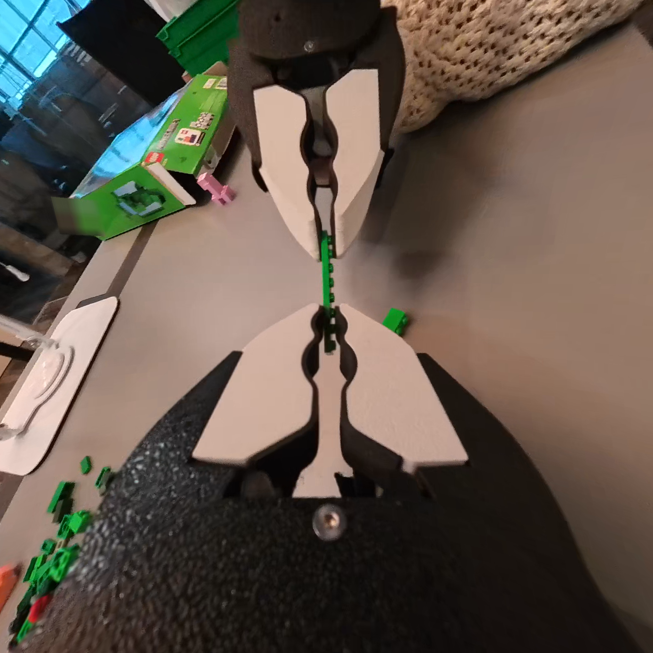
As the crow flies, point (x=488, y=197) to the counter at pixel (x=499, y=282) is 69 mm.
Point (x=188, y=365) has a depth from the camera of 260 mm.
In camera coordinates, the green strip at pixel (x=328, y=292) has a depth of 135 mm.
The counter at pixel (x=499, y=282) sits 162 mm from the camera.
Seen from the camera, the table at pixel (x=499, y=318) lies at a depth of 153 mm.
